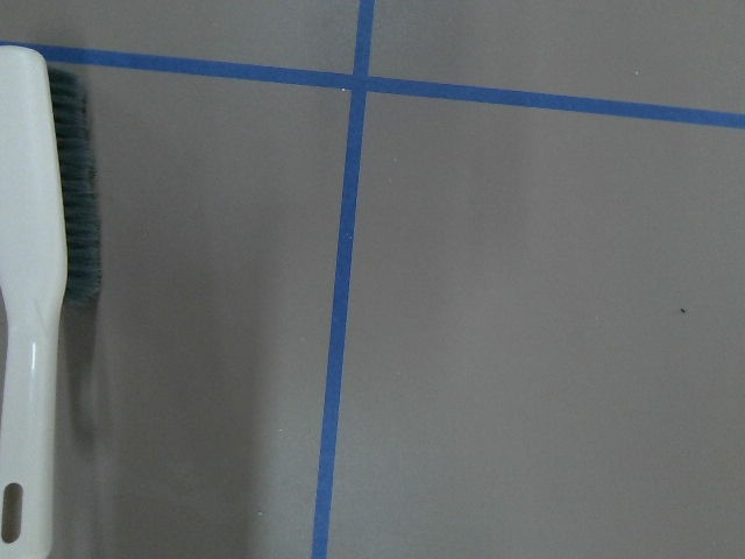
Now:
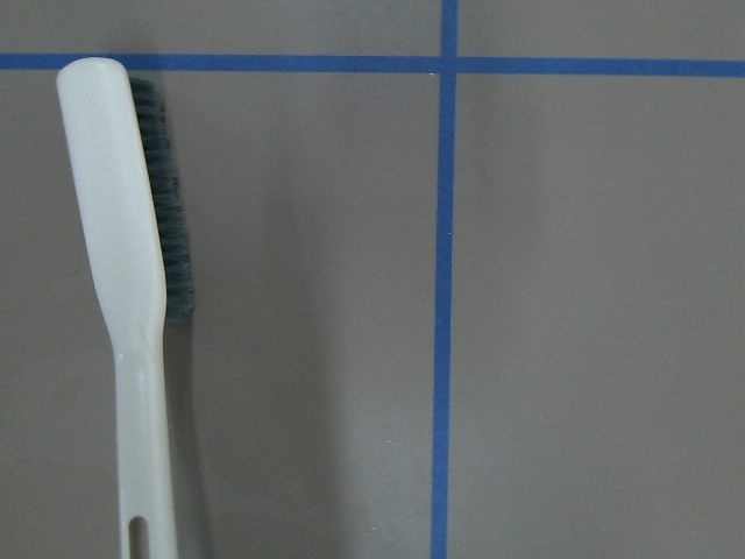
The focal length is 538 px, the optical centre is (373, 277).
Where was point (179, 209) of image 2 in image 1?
[93, 196]
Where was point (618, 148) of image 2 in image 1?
[508, 172]
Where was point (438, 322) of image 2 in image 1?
[334, 320]
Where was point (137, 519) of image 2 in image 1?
[14, 486]
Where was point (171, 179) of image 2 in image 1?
[87, 168]
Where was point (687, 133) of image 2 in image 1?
[570, 163]
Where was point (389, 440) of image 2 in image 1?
[280, 430]
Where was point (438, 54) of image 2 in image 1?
[350, 72]
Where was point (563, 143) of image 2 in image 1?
[459, 164]
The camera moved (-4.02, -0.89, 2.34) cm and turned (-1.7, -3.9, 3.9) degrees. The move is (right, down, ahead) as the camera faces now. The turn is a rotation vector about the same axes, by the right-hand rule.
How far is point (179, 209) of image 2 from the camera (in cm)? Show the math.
In image 1: (93, 196)
Lens distortion: small
Corrected for the turn = (93, 196) rotated by (1.7, 3.9, -3.9) degrees = (132, 200)
Parallax in x = 132 − 179 = -47 px
Pixels from centre = 132 − 373 = -241 px
Depth = (focal length × move right − pixels from centre × move ahead) ÷ parallax = (538 × (-4.02) − (-241) × 2.34) ÷ (-47) = (-2162.76 − (-563.94)) ÷ (-47) = -1598.82 ÷ (-47) = 34.0 cm
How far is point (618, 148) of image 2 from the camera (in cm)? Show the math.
In image 1: (508, 172)
Lens distortion: small
Corrected for the turn = (508, 172) rotated by (1.7, 3.9, -3.9) degrees = (540, 143)
Parallax in x = 540 − 618 = -78 px
Pixels from centre = 540 − 373 = 167 px
Depth = (focal length × move right − pixels from centre × move ahead) ÷ parallax = (538 × (-4.02) − 167 × 2.34) ÷ (-78) = (-2162.76 − 390.78) ÷ (-78) = -2553.54 ÷ (-78) = 32.7 cm
